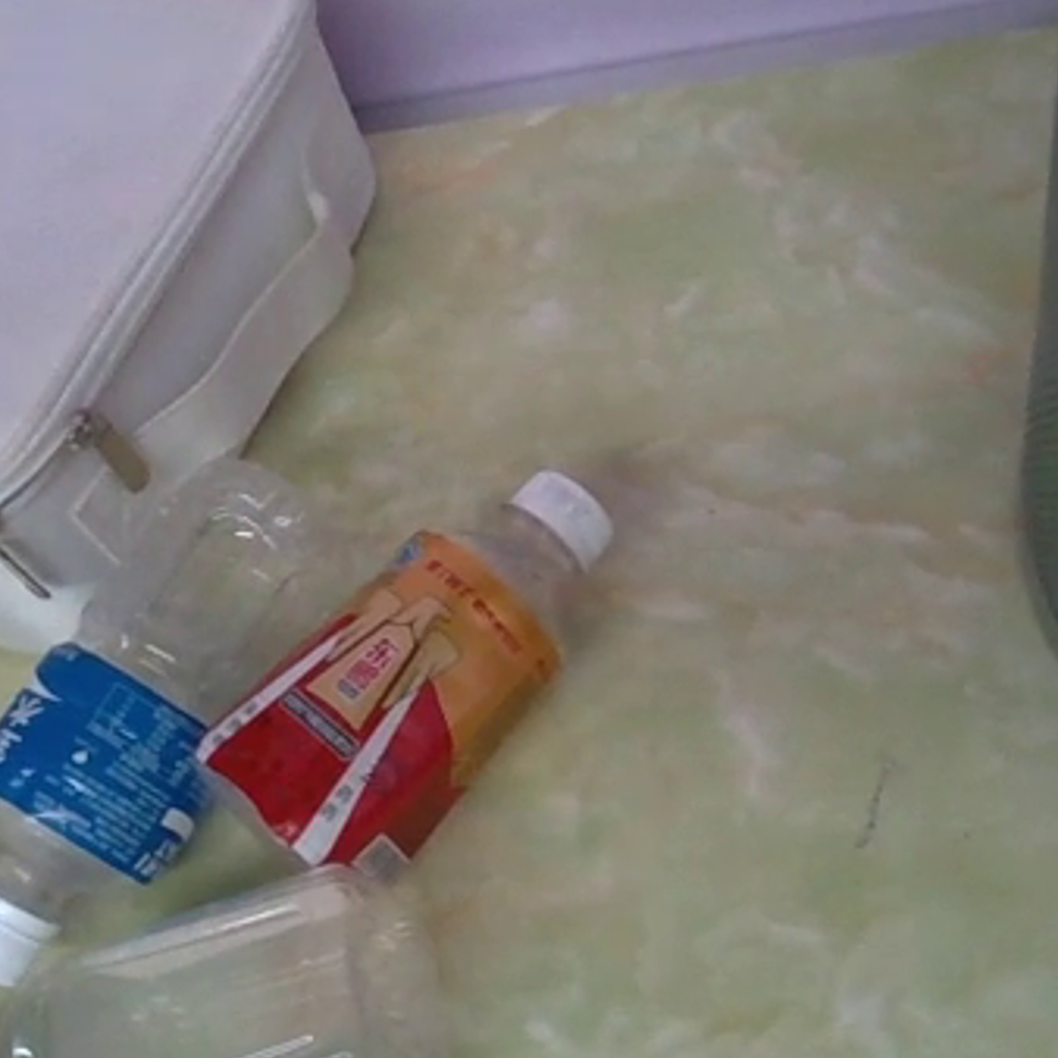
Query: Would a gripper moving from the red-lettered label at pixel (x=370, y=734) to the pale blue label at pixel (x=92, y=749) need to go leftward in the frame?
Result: yes
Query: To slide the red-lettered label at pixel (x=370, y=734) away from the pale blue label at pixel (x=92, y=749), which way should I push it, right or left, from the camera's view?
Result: right
